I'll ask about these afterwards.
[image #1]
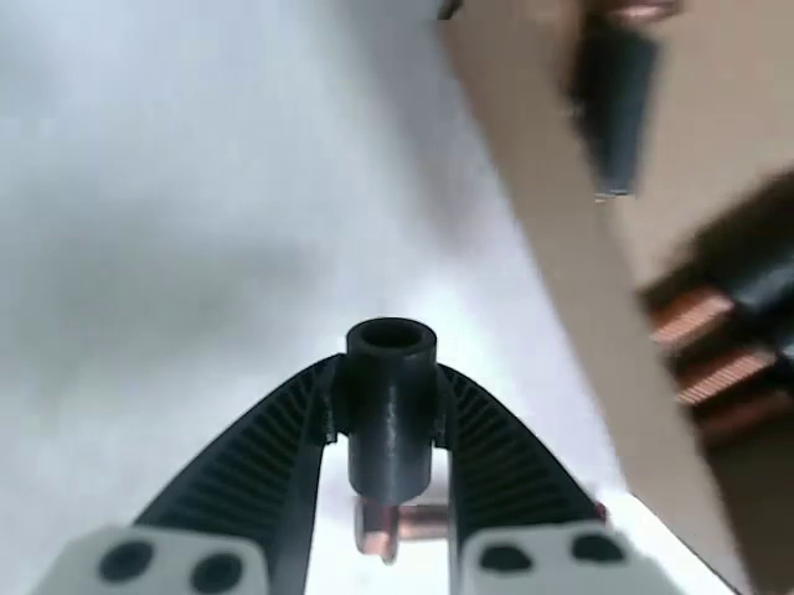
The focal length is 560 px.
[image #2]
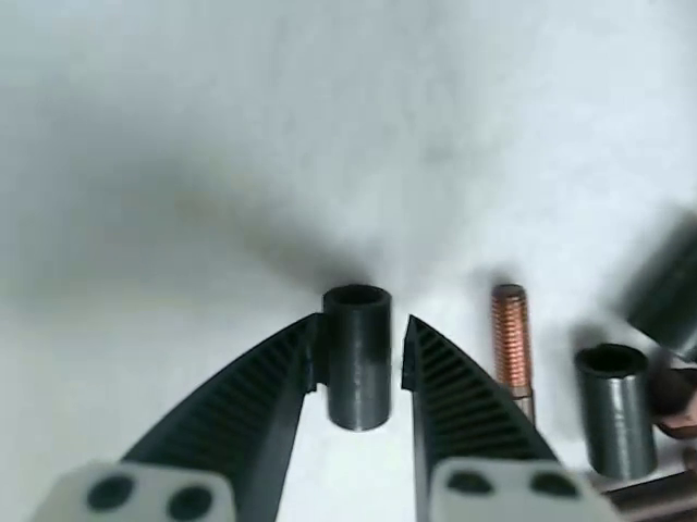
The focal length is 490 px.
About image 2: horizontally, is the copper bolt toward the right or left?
right
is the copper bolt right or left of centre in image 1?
right
